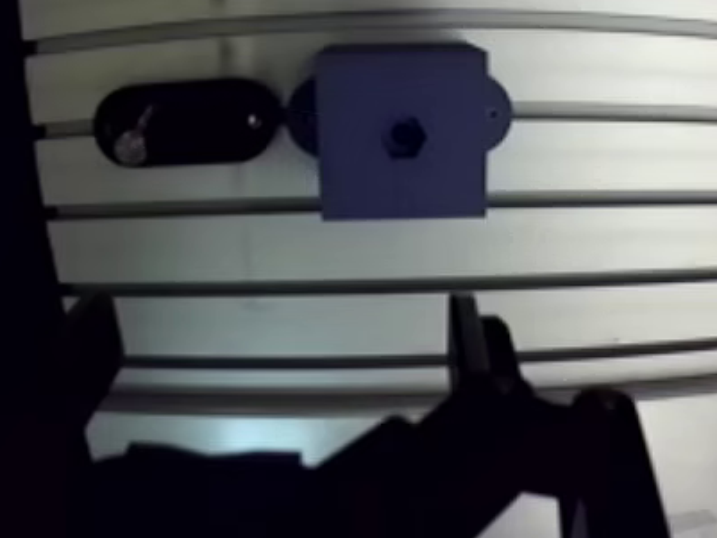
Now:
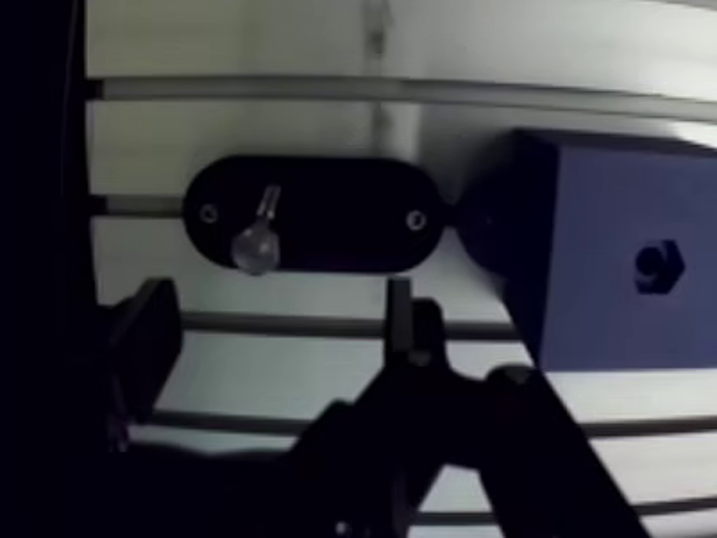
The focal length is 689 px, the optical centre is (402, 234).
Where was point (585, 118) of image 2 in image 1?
[385, 33]
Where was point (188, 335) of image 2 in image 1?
[108, 222]
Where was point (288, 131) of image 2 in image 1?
[164, 64]
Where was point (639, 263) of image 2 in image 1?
[394, 136]
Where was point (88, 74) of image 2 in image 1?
[24, 37]
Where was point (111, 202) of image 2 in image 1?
[49, 129]
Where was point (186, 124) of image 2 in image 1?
[94, 66]
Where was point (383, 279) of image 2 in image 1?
[235, 167]
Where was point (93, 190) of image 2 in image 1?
[35, 121]
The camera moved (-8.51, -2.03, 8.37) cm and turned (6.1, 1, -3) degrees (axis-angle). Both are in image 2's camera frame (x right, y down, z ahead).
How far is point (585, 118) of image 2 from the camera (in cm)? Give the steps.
Same point in image 1: (385, 33)
Lens distortion: too large to triangulate
Depth ≈ 27.2 cm
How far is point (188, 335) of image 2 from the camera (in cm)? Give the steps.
Same point in image 1: (108, 222)
Lens distortion: too large to triangulate
Depth ≈ 28.7 cm
